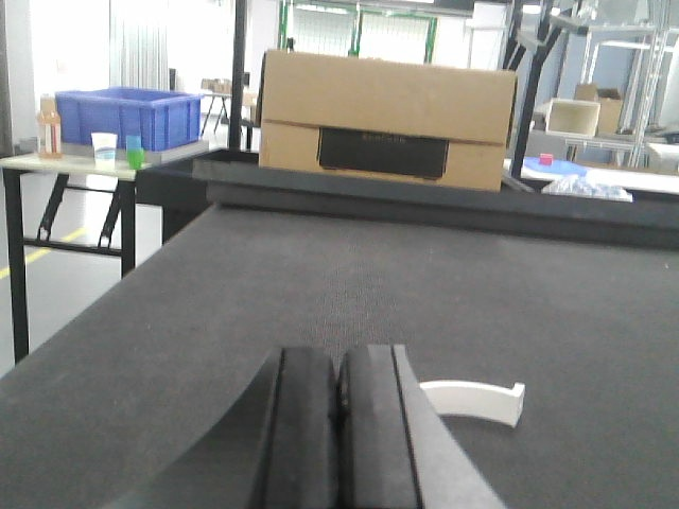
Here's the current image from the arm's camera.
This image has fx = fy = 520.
(1) Quick one: depth of the spot at (390, 449) (cm)? Digits only.
Solution: 8.0
(2) Quick one: depth of the spot at (289, 126) (cm)? Digits only.
Solution: 98.8
(3) Quick one: depth of the spot at (125, 133) (cm)? Digits only.
Solution: 158.7
